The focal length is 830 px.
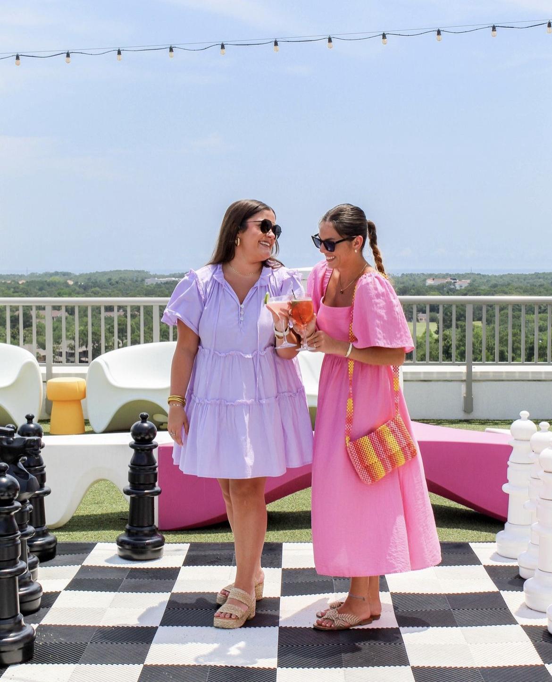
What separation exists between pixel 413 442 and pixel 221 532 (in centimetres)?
156

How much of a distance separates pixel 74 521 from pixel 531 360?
5219 millimetres

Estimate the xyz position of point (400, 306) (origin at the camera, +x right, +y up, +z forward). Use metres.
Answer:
(0.41, 0.11, 2.72)

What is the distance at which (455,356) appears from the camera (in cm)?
805

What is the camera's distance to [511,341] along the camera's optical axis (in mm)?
7992

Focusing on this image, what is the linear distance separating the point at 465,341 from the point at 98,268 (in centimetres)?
507

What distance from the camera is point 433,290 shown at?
809 cm

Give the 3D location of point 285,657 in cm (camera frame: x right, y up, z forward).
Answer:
(3, -101, 264)

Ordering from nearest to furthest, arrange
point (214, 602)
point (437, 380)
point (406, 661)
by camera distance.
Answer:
point (406, 661)
point (214, 602)
point (437, 380)

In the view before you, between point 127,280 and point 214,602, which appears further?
point 127,280

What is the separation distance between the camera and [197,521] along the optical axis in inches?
159

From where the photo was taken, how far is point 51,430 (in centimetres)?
714

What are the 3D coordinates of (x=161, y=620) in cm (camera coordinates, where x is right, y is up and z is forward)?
(-41, -99, 292)

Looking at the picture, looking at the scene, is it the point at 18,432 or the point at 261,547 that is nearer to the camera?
the point at 261,547

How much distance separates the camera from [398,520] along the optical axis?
9.05 ft

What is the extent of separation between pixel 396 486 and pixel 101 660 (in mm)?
1104

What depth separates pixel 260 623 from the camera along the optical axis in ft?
9.53

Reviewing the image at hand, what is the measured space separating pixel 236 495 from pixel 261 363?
0.48 meters

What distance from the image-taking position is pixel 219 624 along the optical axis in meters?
2.85

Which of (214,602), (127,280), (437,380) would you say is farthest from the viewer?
(127,280)

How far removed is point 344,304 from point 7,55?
806 cm

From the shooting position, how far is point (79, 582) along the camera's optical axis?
3.30 meters

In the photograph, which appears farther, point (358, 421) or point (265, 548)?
point (265, 548)
